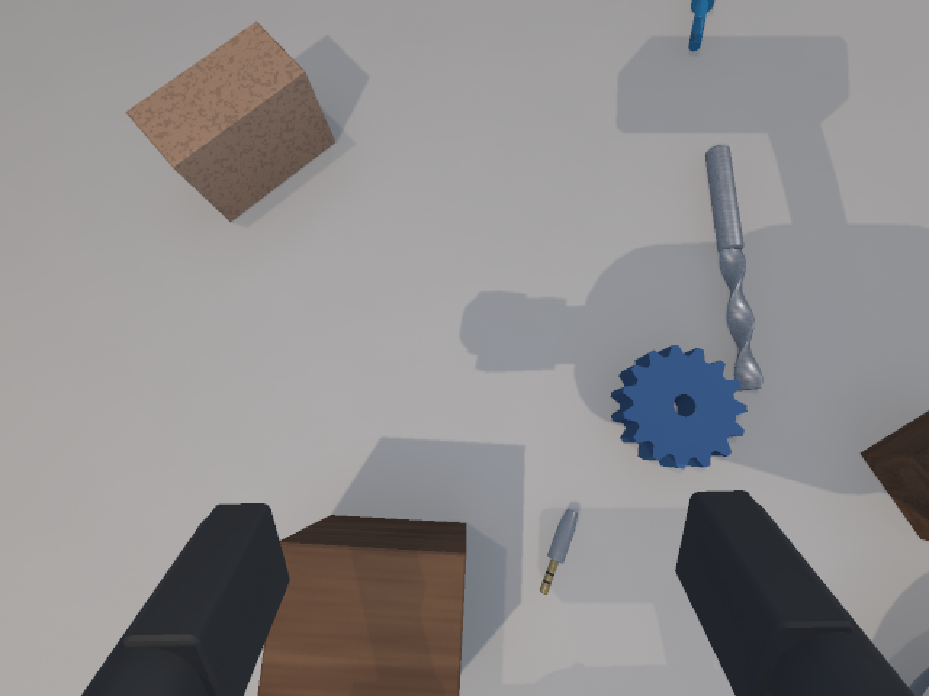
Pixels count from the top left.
- Say whether the arm needs to shift left or right to align with the bolt seen at (698, 22).
= right
- Please state the horizontal and vertical adjustment that aligns the gripper's axis with the block seen at (369, 609). (Unit: mm) Leave out the unit. Use signs: + is right and up.
= -32, -59
- To center the drill bit seen at (732, 261) on the gripper's axis, what sideways and vertical motion is required (mm)? Leave out the unit. Positive means right and up.
= +121, +17
- From the wrist camera view, how far is the plug seen at (559, 547) from the fingertips (mm)? Leave out the unit.
= 118
- Does the gear seen at (694, 402) lie on the left-hand or right-hand side of the gripper?
= right
- How far ahead of the fingertips, along the approach axis, is the bolt seen at (698, 22) (mm)? Leave out the unit.
= 225
- If the end effector should aim straight at the box seen at (237, 121), what in-plane move is needed (mm)? Leave out the unit. Count right and up as positive.
= -95, +76
- Is the spot at (822, 354) positioned to the left or right of the gripper in this frame?
= right
